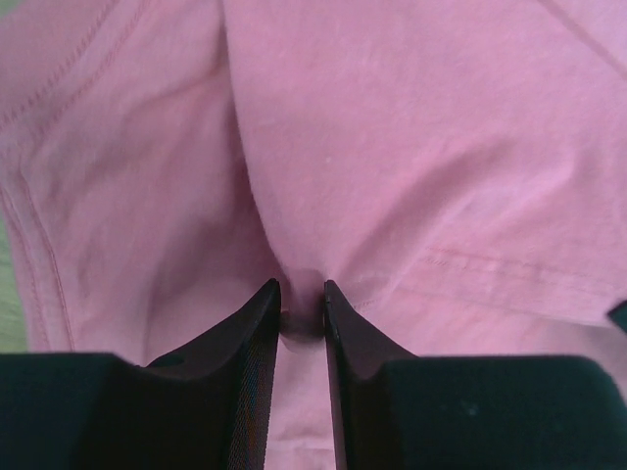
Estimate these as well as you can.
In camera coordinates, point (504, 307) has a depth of 0.195m.
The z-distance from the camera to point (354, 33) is 0.142m.
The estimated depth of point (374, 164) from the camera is 0.158m.
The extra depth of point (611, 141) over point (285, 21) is 0.045m.
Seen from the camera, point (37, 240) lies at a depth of 0.141m.
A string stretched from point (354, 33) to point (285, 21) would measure 0.026m.
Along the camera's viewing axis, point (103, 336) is 0.158m out.
